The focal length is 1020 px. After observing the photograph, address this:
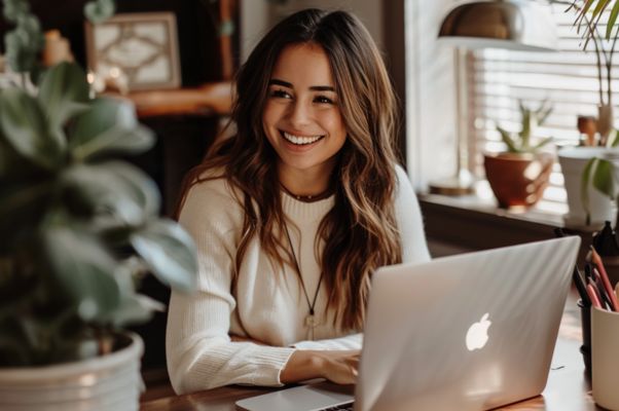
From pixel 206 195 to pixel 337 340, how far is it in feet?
1.31

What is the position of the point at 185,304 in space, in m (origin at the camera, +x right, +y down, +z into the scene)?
(-0.23, 0.19, 1.93)

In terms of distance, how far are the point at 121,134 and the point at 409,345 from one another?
0.58 metres

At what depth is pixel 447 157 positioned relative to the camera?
11.7 feet

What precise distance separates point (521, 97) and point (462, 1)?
388 millimetres

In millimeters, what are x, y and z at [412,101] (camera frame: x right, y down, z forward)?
(352, -355, 3482)

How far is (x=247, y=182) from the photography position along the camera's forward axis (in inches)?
84.3

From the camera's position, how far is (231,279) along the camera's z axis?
2.11 m

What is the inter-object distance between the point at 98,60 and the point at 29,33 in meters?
0.32

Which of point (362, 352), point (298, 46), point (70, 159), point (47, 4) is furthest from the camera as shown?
point (47, 4)

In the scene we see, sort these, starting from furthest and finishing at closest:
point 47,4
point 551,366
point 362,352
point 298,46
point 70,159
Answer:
point 47,4
point 298,46
point 551,366
point 362,352
point 70,159

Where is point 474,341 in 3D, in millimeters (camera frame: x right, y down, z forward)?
(240, 198, 1488)

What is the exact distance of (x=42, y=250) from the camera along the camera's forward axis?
91 cm

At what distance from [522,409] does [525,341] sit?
11cm

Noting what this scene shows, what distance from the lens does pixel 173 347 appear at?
1.93 meters

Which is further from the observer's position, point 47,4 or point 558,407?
point 47,4

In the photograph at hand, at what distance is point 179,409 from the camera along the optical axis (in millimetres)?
1595

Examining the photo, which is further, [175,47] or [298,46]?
[175,47]

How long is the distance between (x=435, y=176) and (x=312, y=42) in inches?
59.8

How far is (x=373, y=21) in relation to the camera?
3588mm

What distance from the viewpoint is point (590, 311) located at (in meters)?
1.67

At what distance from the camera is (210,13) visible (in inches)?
159

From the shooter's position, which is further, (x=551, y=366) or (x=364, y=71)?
(x=364, y=71)
